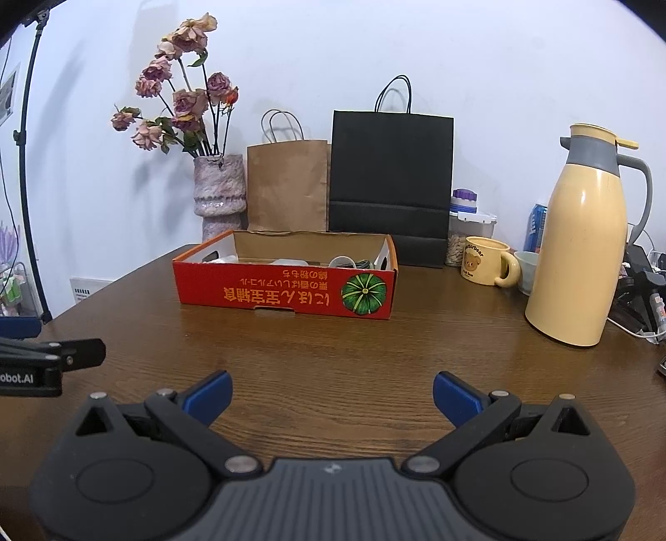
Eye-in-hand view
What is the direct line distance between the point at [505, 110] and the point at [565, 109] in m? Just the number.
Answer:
0.194
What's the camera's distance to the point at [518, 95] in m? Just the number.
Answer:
0.537
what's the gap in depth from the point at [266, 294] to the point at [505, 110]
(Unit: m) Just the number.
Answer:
0.144
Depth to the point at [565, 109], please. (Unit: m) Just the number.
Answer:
0.515
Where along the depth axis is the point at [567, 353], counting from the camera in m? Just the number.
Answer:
0.329
